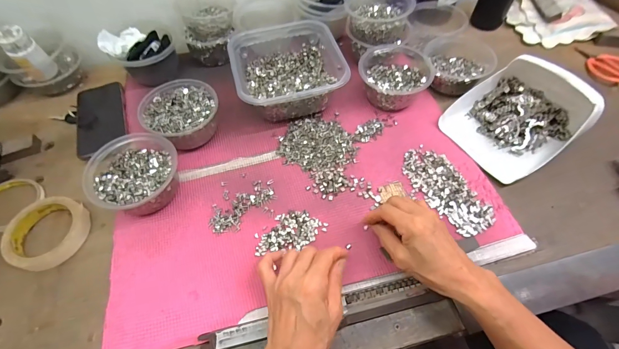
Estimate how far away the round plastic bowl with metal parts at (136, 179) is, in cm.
43.4
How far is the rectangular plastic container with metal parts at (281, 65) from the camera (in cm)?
52.2
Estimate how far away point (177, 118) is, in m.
0.458
